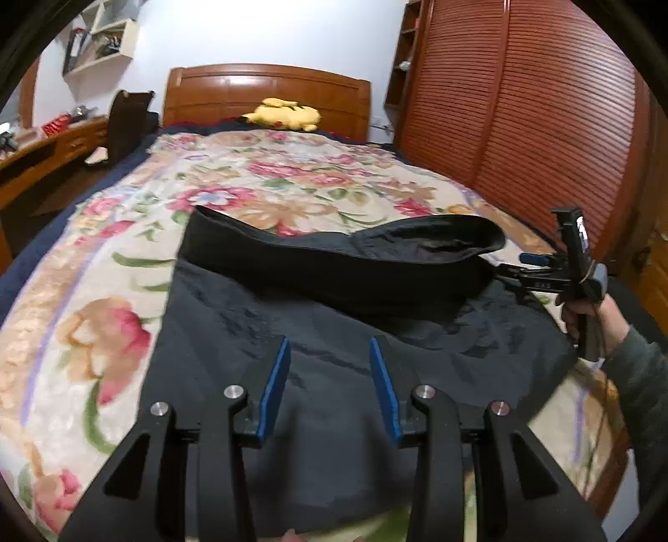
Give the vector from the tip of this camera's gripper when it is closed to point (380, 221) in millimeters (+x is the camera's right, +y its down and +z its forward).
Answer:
(110, -162, 438)

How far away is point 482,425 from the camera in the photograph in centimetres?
6.1

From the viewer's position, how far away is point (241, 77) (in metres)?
1.23

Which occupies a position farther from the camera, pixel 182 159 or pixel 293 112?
pixel 293 112

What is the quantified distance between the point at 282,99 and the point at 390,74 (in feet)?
3.01

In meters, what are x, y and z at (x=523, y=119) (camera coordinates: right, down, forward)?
(0.776, -0.638, 0.670)

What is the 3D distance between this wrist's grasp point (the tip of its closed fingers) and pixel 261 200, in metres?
0.50

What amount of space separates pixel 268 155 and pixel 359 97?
1.09m

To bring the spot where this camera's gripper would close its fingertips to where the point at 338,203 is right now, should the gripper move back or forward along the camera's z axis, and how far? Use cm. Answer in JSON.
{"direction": "forward", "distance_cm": 47.8}

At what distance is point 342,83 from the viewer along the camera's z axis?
147.5cm

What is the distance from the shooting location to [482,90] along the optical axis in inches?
32.03

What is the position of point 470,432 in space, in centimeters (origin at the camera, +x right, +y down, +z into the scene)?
(4.3, 4.8, 6.1)

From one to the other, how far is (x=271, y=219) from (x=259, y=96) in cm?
141.1

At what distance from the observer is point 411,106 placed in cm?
133.7

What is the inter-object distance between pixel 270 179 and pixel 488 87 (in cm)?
108.5

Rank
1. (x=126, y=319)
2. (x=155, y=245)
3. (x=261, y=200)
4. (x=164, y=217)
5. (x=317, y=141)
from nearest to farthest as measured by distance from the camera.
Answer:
(x=126, y=319), (x=155, y=245), (x=164, y=217), (x=261, y=200), (x=317, y=141)

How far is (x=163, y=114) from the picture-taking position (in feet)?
3.78

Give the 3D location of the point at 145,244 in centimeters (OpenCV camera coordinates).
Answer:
(-31.6, -5.5, 34.8)

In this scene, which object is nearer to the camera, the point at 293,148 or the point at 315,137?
the point at 293,148

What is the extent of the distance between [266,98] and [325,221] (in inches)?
55.70

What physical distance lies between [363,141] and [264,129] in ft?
2.59

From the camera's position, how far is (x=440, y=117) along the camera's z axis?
1.14 metres

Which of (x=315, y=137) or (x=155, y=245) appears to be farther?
(x=315, y=137)

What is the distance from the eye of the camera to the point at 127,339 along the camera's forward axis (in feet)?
0.69

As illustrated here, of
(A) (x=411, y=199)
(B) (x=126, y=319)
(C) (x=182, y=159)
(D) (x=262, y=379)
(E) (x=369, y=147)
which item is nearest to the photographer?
(D) (x=262, y=379)

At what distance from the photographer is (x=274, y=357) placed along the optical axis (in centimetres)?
9.7

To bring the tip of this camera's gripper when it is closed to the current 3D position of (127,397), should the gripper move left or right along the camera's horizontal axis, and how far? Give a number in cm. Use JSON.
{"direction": "left", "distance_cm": 19.1}
